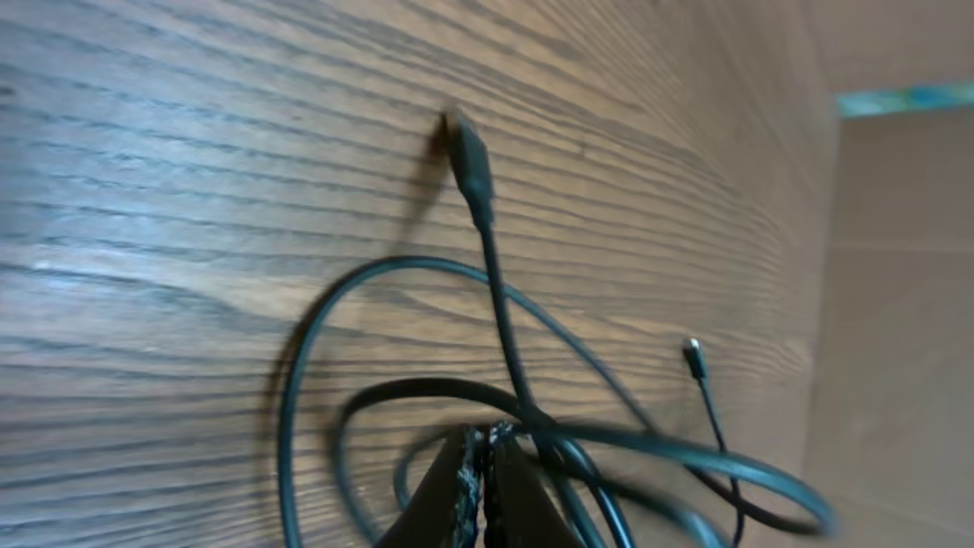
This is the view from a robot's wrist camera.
Question: Estimate how much forward motion is left before the fingertips draw even with the black plug seen at (464, 145). In cm, please. Roughly is fine. Number only.
Answer: 10

Question: Estimate how much forward motion is left before the fingertips draw even with the small plug seen at (691, 344). In cm, please. Roughly is fine. Number only.
Answer: 23

Question: Which direction and how far sideways to align the fingertips with the small plug seen at (691, 344) in cm? Roughly is fine.
Answer: right: 15

